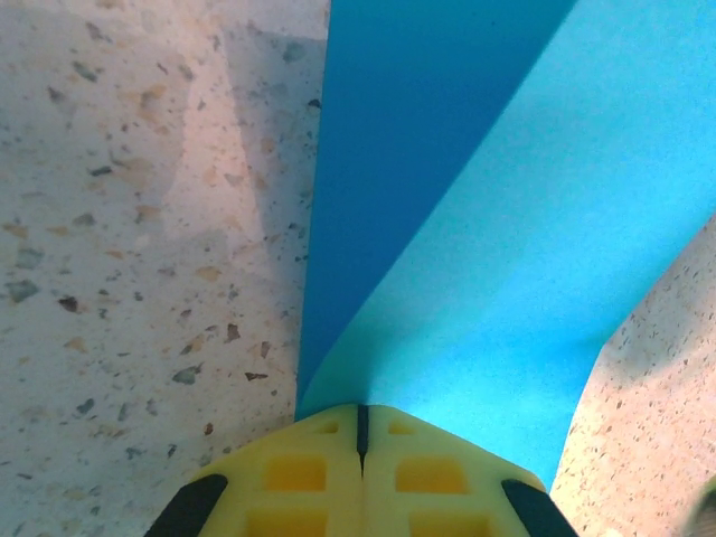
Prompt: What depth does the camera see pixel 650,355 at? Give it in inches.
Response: Close to 6.6 inches.

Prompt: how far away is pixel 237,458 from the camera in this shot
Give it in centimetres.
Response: It's about 6.8 centimetres away.

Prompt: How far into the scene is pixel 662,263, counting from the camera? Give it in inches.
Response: Somewhere near 5.8 inches.

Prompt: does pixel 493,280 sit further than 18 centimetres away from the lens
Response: Nope.

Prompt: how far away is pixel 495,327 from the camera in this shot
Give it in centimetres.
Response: 10.7 centimetres or so.

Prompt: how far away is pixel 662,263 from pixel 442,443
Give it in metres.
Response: Roughly 0.122 metres.

